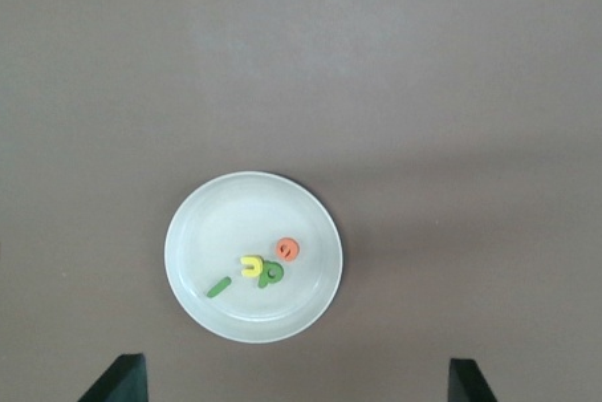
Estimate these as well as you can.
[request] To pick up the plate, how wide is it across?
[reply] Around 198 millimetres.
